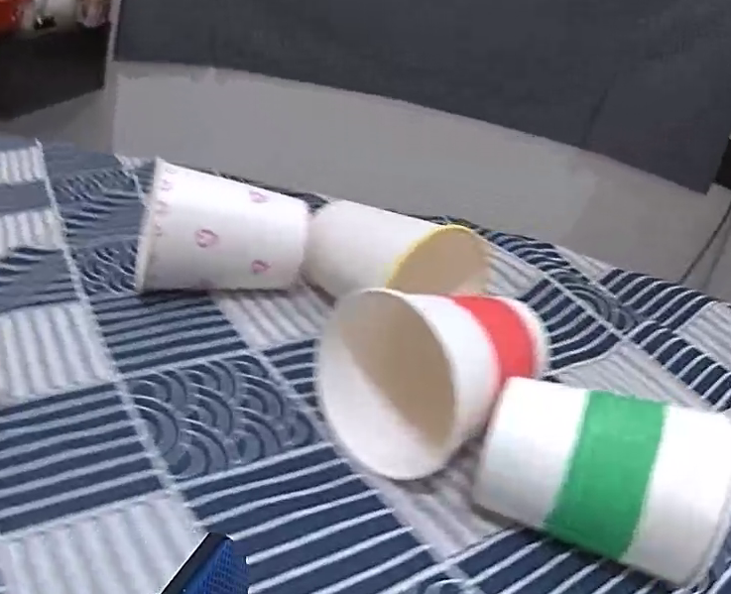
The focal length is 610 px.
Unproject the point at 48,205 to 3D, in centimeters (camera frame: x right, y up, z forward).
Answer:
(-24.4, 7.4, 41.7)

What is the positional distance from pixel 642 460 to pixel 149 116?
114.1 cm

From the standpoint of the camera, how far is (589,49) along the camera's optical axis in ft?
2.92

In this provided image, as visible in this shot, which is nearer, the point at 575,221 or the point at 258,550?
the point at 258,550

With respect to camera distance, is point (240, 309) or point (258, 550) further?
point (240, 309)

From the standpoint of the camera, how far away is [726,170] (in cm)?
92.7

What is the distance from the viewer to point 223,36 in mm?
1012

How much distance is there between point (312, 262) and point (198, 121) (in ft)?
2.84

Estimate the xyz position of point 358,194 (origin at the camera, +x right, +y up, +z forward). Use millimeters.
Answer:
(-15, 183, 1088)

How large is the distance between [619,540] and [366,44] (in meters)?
0.94

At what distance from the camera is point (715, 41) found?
835 mm

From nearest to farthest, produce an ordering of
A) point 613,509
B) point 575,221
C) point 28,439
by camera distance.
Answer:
point 613,509 < point 28,439 < point 575,221

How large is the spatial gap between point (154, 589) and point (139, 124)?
3.654 ft

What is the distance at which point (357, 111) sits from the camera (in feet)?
3.35

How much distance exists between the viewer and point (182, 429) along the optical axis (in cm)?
24.2

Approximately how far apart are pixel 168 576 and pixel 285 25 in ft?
3.22

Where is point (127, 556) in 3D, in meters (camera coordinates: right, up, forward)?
(-0.084, -0.083, 0.182)

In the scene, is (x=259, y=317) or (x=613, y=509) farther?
(x=259, y=317)

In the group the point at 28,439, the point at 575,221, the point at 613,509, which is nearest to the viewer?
the point at 613,509

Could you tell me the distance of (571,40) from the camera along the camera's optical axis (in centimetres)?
89.2

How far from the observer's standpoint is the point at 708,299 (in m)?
0.43

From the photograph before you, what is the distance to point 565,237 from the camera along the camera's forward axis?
1044mm

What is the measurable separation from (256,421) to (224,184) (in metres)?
0.13
